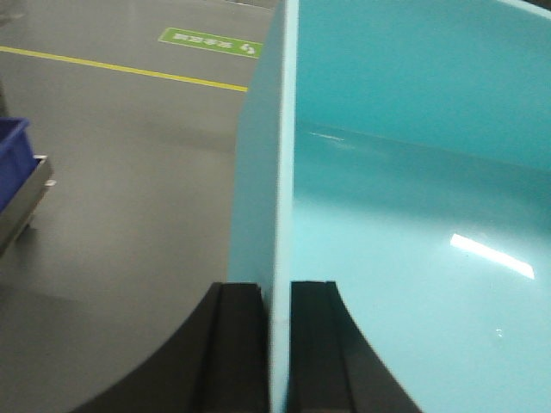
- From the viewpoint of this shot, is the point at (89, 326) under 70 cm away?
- no
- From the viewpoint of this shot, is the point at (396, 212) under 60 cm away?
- yes
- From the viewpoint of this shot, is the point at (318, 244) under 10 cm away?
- no
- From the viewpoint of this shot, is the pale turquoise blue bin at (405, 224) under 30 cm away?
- yes
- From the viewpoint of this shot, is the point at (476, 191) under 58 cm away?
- yes
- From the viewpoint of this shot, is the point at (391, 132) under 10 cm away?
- no
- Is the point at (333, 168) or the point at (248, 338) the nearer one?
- the point at (248, 338)
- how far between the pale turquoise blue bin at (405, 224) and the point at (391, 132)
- 6.7 cm
